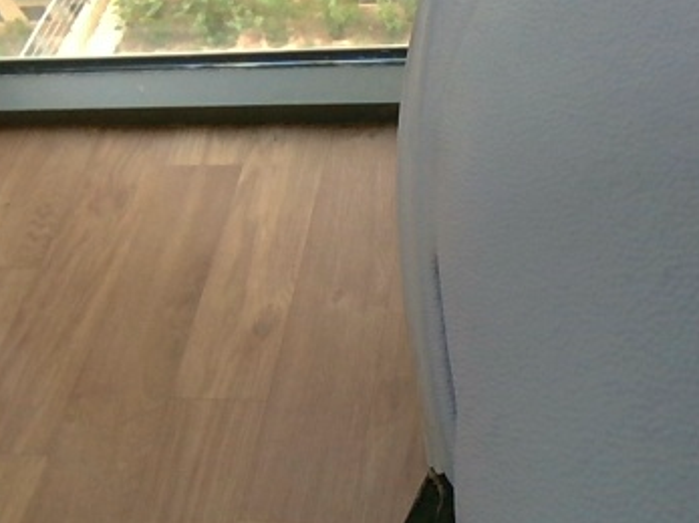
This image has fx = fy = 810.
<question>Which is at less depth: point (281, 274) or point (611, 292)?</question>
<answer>point (611, 292)</answer>
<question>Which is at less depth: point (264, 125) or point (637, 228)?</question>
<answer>point (637, 228)</answer>
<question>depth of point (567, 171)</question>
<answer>2.7 inches</answer>
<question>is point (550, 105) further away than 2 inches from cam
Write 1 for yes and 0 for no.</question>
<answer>1</answer>
